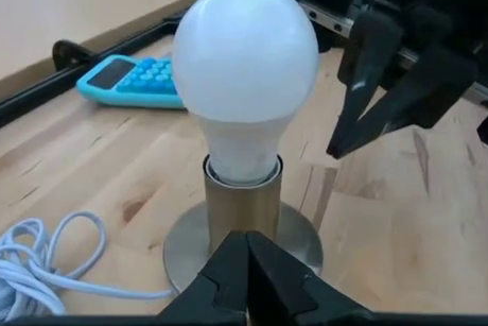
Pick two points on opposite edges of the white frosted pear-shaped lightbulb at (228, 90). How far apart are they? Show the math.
Physical size ~ 5.0 cm
Opposite edges: (177, 90), (311, 90)
Size in the image = 311 - 177 = 134 px
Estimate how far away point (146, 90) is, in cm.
38.0
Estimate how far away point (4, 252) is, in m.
0.186
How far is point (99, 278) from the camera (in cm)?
21.3
